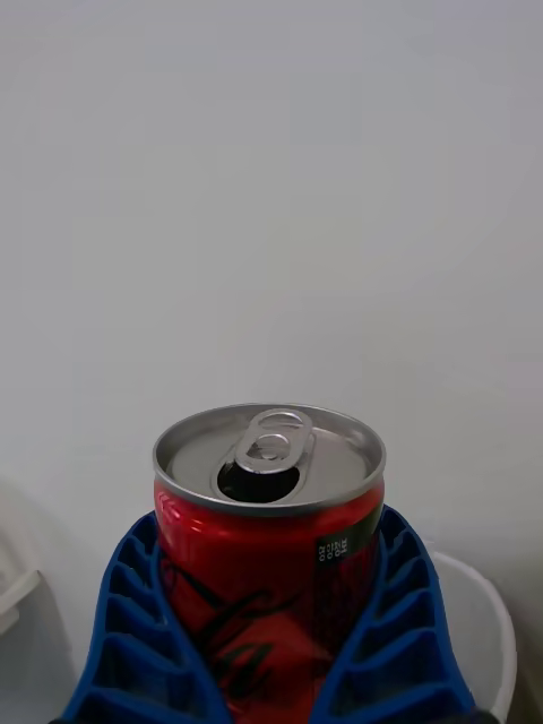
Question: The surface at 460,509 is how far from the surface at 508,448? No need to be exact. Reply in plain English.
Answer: Roughly 6 centimeters.

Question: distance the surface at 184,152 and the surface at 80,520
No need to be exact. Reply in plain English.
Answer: About 48 centimeters, straight-line.

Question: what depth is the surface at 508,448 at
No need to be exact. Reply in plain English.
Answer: Maybe 30 centimeters.

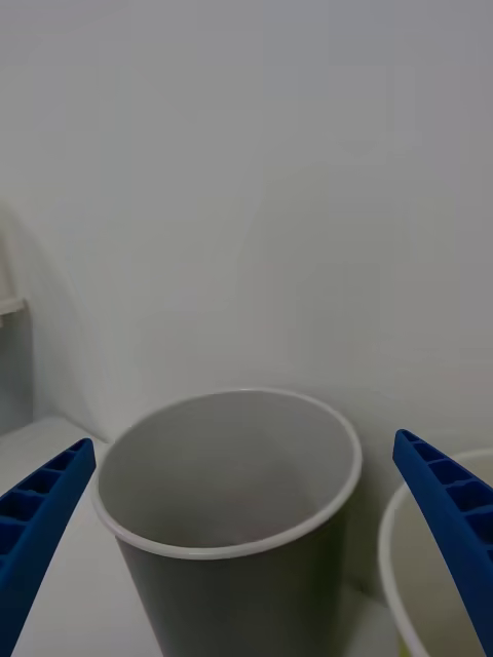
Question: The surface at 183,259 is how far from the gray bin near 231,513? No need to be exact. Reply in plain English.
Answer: Roughly 28 centimeters.

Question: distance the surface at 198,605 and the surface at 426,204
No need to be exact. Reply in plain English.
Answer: About 31 centimeters, straight-line.

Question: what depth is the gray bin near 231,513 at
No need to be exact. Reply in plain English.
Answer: Maybe 43 centimeters.

